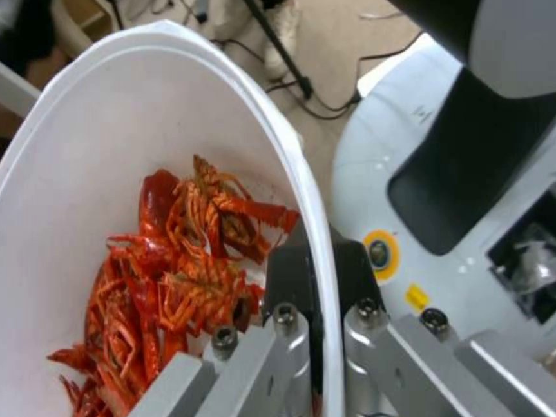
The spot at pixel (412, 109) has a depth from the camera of 715 mm.
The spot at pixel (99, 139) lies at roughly 210 mm from the camera.
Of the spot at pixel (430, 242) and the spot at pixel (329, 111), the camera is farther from the spot at pixel (329, 111).
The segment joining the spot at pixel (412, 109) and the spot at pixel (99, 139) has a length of 673 mm.
